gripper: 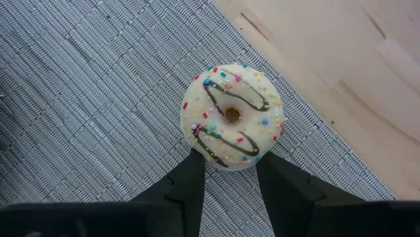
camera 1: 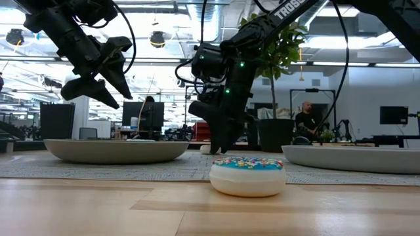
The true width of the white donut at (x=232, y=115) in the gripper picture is 4.9 centimetres.
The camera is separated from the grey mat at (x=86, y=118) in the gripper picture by 11.7 centimetres.
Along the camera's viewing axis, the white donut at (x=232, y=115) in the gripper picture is 10.0 centimetres out.
